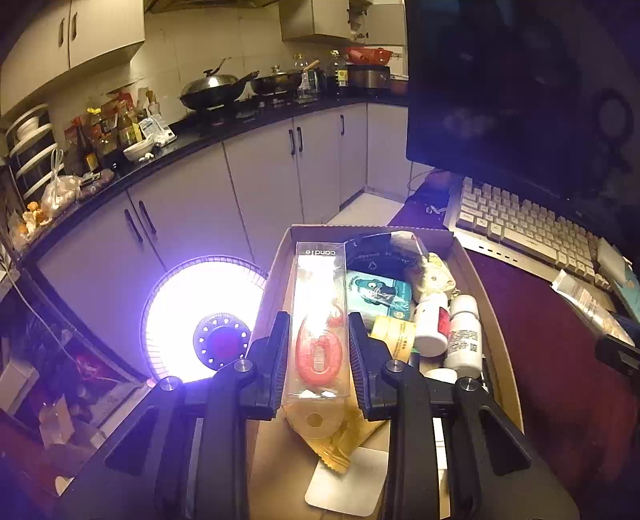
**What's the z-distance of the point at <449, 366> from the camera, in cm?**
15.6 cm.

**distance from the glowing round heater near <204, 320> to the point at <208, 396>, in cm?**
56.5 cm.

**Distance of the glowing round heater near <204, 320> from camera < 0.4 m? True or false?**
False.

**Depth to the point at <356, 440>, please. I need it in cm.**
11.5 cm.

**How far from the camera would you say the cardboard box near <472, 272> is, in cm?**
22.0 cm.

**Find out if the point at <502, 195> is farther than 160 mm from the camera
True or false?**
True.

